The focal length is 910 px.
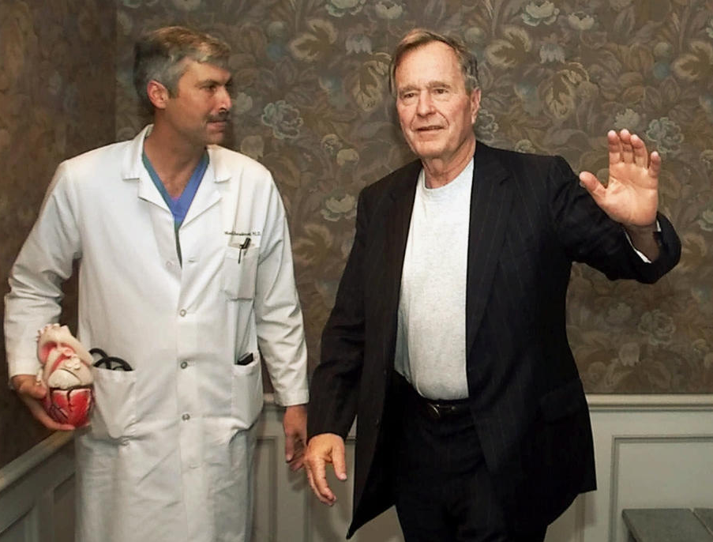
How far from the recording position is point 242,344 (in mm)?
2046

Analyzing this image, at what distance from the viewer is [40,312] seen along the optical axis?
1940 mm

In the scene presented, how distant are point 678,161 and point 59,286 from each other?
5.98 feet

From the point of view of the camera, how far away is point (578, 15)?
2675mm

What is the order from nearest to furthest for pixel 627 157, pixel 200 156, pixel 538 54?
pixel 627 157 → pixel 200 156 → pixel 538 54

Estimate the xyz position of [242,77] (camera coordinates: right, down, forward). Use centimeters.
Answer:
(-34, -57, 269)

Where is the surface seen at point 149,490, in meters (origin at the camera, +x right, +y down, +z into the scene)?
(-0.44, 0.46, 1.91)

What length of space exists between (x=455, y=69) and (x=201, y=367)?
2.70 ft

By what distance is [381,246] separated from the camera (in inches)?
77.3

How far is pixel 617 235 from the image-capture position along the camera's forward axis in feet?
5.68

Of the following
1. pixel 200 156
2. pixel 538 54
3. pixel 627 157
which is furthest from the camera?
pixel 538 54

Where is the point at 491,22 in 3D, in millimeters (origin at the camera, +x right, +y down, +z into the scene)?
(398, -731, 2669)

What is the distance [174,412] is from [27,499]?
52cm

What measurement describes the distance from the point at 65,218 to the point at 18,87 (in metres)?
0.35

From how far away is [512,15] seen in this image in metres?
2.67

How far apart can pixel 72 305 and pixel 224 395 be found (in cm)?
71

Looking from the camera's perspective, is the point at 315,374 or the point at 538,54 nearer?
the point at 315,374

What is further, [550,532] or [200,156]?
[550,532]

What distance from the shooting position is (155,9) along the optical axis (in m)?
2.66

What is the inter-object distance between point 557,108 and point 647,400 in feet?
3.10

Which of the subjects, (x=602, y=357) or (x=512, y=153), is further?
(x=602, y=357)

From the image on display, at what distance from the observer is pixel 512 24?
267 centimetres

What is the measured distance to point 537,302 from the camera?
5.95 ft
